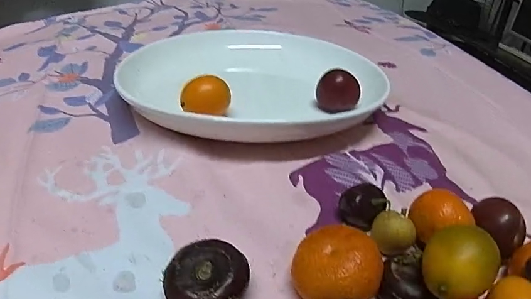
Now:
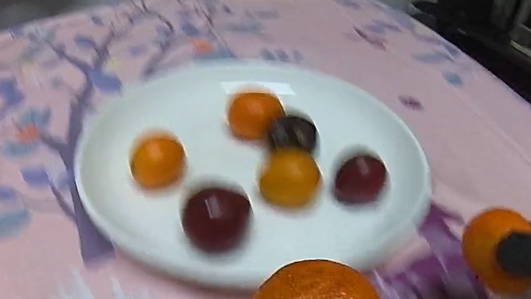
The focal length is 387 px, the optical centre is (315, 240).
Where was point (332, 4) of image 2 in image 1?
[326, 3]
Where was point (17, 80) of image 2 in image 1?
[57, 47]
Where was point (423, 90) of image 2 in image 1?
[401, 59]
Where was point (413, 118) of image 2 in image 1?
[389, 73]
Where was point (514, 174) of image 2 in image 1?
[477, 111]
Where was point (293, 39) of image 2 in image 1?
[289, 25]
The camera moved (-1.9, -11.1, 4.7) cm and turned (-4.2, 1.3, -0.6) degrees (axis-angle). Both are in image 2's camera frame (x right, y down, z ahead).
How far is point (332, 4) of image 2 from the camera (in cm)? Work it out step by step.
Match in image 1: (326, 3)
Lens distortion: too large to triangulate
Depth by eye: about 61.0 cm
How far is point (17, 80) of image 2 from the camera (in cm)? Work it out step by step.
Match in image 1: (57, 47)
Lens distortion: too large to triangulate
Depth by eye: about 31.3 cm
